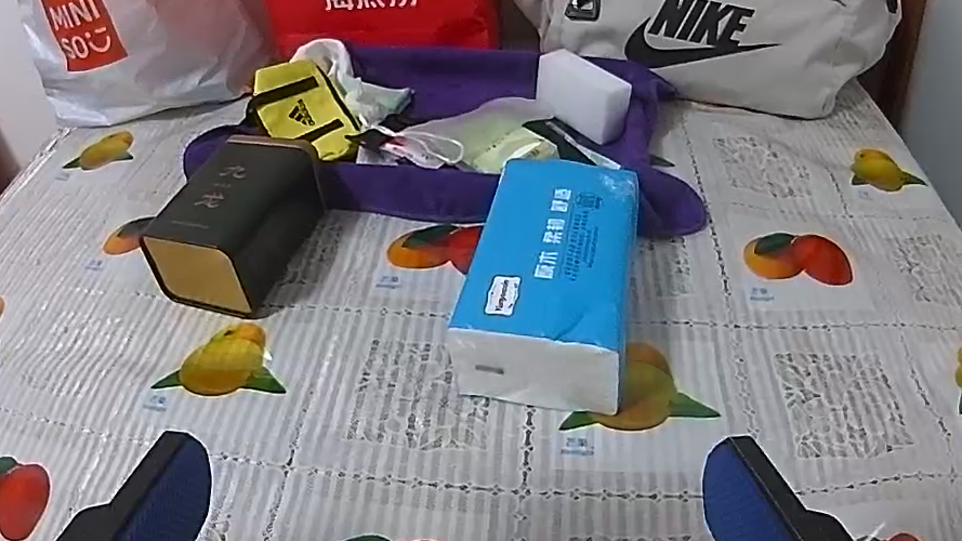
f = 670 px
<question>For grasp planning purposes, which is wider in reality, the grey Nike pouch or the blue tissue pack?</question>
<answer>the grey Nike pouch</answer>
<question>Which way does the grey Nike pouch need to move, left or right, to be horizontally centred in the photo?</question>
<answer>left</answer>
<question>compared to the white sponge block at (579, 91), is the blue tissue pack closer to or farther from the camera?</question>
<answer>closer</answer>
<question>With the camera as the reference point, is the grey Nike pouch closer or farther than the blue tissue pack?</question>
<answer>farther</answer>
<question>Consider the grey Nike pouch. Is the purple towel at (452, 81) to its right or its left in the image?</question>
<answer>left</answer>
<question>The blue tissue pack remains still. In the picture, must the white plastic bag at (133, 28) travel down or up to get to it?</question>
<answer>down</answer>
